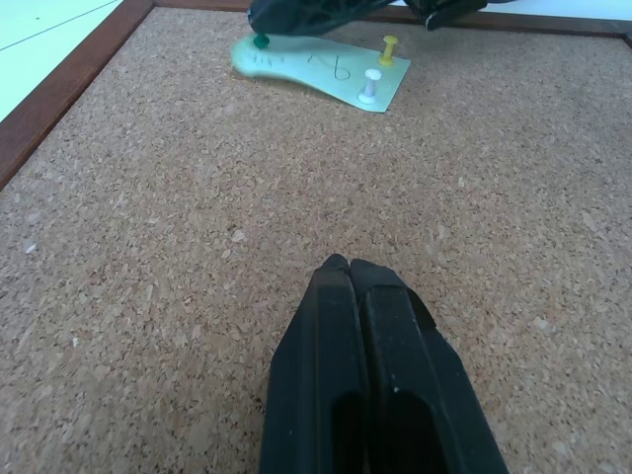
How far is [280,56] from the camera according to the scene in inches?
7.11

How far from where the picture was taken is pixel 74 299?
10.1cm

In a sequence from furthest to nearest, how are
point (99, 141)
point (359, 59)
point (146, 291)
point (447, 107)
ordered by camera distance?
point (359, 59), point (447, 107), point (99, 141), point (146, 291)

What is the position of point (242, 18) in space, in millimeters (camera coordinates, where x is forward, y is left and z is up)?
(212, 40, 121)

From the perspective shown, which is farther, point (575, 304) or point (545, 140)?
point (545, 140)

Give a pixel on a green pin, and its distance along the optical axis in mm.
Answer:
(261, 42), 184 mm

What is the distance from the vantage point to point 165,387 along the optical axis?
88mm

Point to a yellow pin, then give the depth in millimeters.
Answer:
(388, 46), 177 millimeters

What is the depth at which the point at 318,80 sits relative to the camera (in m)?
0.170

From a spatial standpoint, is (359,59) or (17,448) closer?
(17,448)

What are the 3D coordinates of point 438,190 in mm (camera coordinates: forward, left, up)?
(131, -41, 16)

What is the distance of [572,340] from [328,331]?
72 mm

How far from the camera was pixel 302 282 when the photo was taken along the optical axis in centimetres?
10.6

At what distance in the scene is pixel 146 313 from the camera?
3.89 inches

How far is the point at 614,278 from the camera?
11.0 centimetres

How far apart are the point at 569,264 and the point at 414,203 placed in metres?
0.048

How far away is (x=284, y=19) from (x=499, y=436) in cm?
17.0

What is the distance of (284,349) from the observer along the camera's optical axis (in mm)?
70

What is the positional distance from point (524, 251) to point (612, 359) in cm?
3.5

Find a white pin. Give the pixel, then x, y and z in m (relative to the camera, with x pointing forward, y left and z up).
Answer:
[369,84], at (0.157, -0.022, 0.063)
